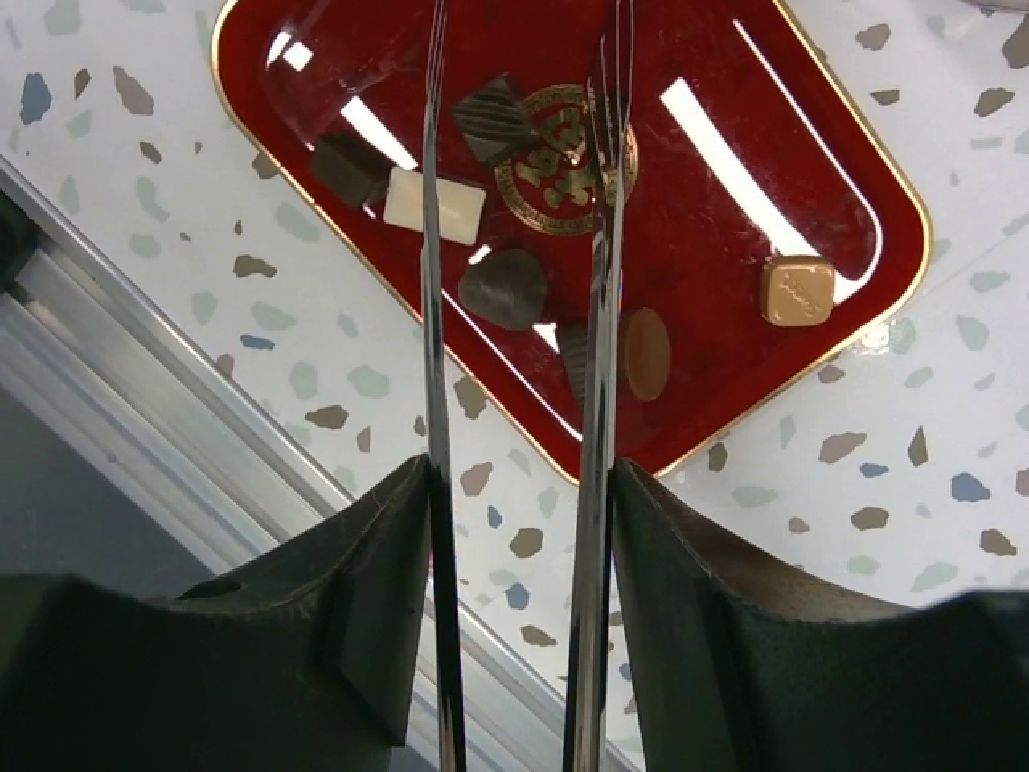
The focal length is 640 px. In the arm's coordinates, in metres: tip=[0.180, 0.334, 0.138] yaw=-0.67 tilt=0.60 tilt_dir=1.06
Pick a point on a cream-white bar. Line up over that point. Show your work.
Cream-white bar: pixel (460, 211)
Where the gripper would land: (556, 354)
Offset right in the image ≈ -0.035 m
Offset up in the image ≈ 0.059 m
Image right, in the arm's axes = (cos(yaw), sin(yaw)) = (cos(-0.67), sin(-0.67)) = (0.784, -0.621)
Image up, in the arm's axes = (-sin(yaw), cos(yaw)) = (0.621, 0.784)
Move = offset right × image right + offset up × image up = -0.035 × (0.784, -0.621) + 0.059 × (0.621, 0.784) = (0.009, 0.068) m
New position = tip + move = (0.180, 0.334) + (0.009, 0.068) = (0.189, 0.402) m
Length of the move = √(0.009² + 0.068²) = 0.069 m
Lined up before the move (within 0.02 m)? 0.069 ≥ 0.02, so no
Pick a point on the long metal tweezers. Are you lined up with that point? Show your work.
Long metal tweezers: pixel (431, 242)
Where the gripper would land: (556, 354)
Offset right in the image ≈ -0.049 m
Offset up in the image ≈ 0.047 m
Image right, in the arm's axes = (cos(yaw), sin(yaw)) = (cos(-0.67), sin(-0.67)) = (0.784, -0.621)
Image up, in the arm's axes = (-sin(yaw), cos(yaw)) = (0.621, 0.784)
Move = offset right × image right + offset up × image up = -0.049 × (0.784, -0.621) + 0.047 × (0.621, 0.784) = (-0.009, 0.067) m
New position = tip + move = (0.180, 0.334) + (-0.009, 0.067) = (0.171, 0.401) m
Length of the move = √((-0.009)² + 0.067²) = 0.068 m
Lined up (within 0.02 m)? 0.068 ≥ 0.02, so no
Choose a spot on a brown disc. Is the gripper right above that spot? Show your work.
Brown disc: pixel (647, 353)
Where the gripper would land: (556, 354)
Offset right in the image ≈ 0.036 m
Offset up in the image ≈ 0.006 m
Image right, in the arm's axes = (cos(yaw), sin(yaw)) = (cos(-0.67), sin(-0.67)) = (0.784, -0.621)
Image up, in the arm's axes = (-sin(yaw), cos(yaw)) = (0.621, 0.784)
Move = offset right × image right + offset up × image up = 0.036 × (0.784, -0.621) + 0.006 × (0.621, 0.784) = (0.032, -0.018) m
New position = tip + move = (0.180, 0.334) + (0.032, -0.018) = (0.212, 0.316) m
Length of the move = √(0.032² + (-0.018)²) = 0.037 m
Lined up (within 0.02 m)? 0.037 ≥ 0.02, so no
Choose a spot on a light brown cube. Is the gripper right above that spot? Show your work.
Light brown cube: pixel (798, 288)
Where the gripper would land: (556, 354)
Offset right in the image ≈ 0.092 m
Offset up in the image ≈ 0.031 m
Image right, in the arm's axes = (cos(yaw), sin(yaw)) = (cos(-0.67), sin(-0.67)) = (0.784, -0.621)
Image up, in the arm's axes = (-sin(yaw), cos(yaw)) = (0.621, 0.784)
Move = offset right × image right + offset up × image up = 0.092 × (0.784, -0.621) + 0.031 × (0.621, 0.784) = (0.091, -0.033) m
New position = tip + move = (0.180, 0.334) + (0.091, -0.033) = (0.271, 0.301) m
Length of the move = √(0.091² + (-0.033)²) = 0.097 m
Lined up (within 0.02 m)? 0.097 ≥ 0.02, so no
